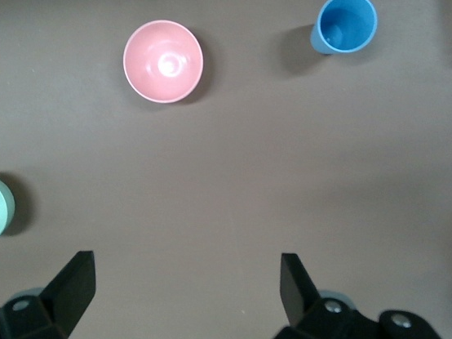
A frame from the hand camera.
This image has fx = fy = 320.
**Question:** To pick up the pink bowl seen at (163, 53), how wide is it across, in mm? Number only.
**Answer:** 136

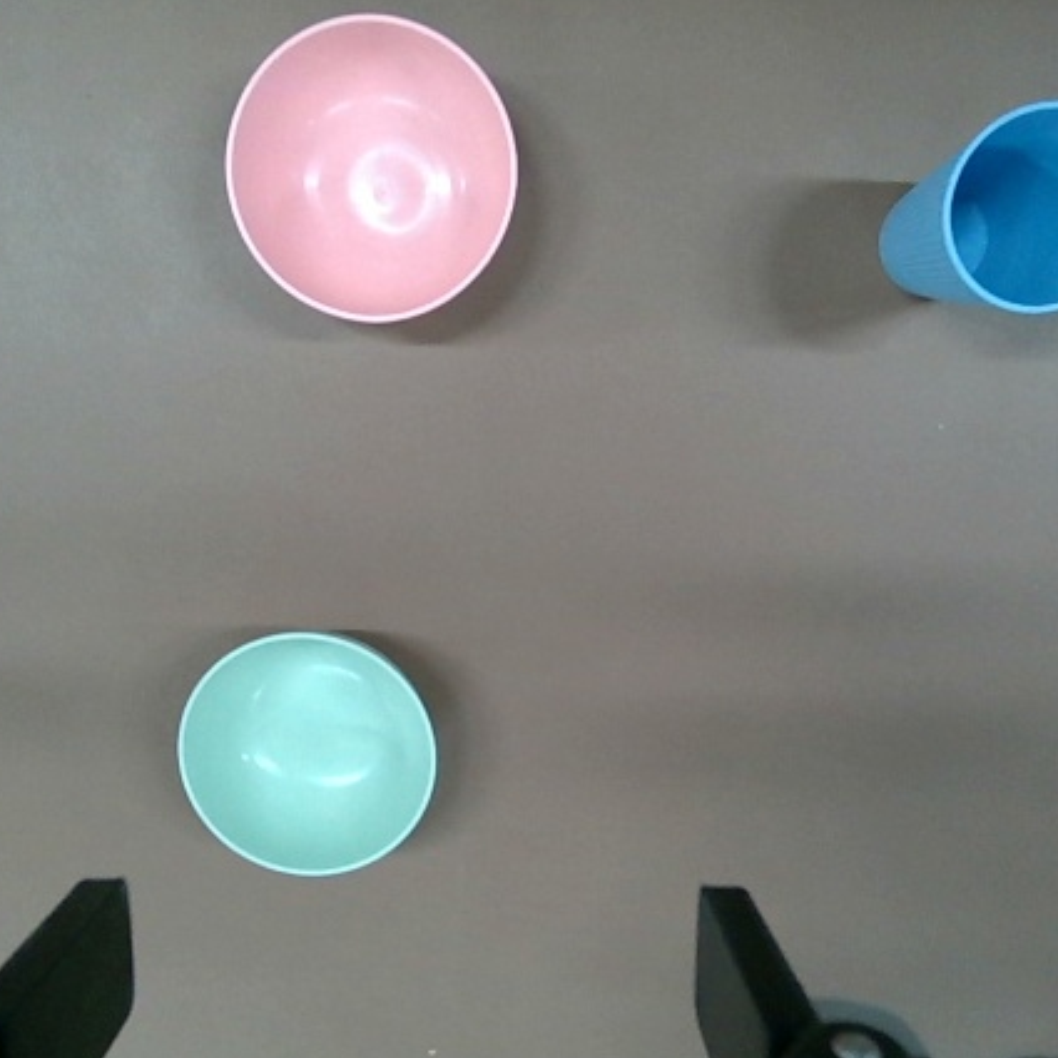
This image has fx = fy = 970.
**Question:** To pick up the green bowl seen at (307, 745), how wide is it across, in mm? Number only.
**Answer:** 136

